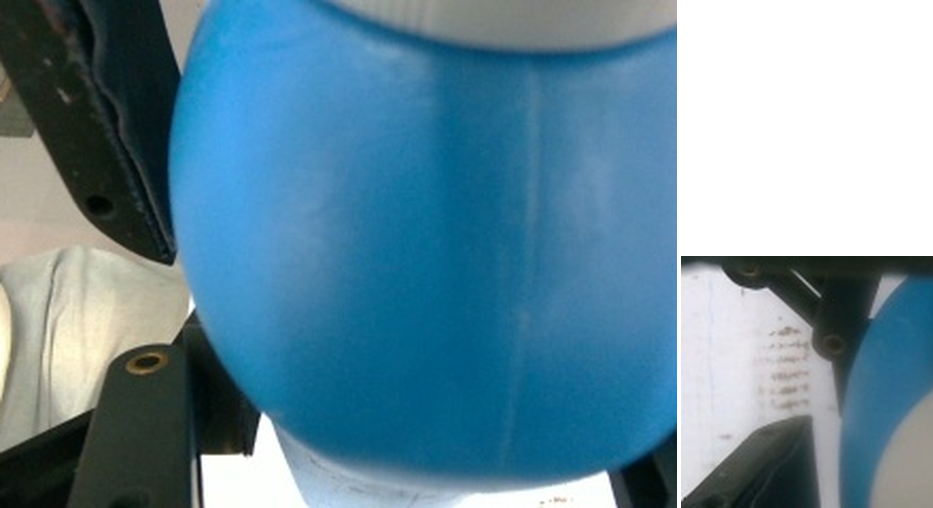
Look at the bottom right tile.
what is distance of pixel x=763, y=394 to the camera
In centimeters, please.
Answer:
Somewhere near 37.9 centimeters.
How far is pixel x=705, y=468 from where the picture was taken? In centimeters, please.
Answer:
The camera is 39.0 centimeters from pixel x=705, y=468.
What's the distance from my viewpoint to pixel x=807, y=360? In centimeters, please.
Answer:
Roughly 37.0 centimeters.
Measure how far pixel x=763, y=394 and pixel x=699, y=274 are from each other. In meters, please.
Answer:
roughly 0.106 meters
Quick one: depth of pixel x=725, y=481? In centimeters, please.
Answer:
Maybe 10.6 centimeters.
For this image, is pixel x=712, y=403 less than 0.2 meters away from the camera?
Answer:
no
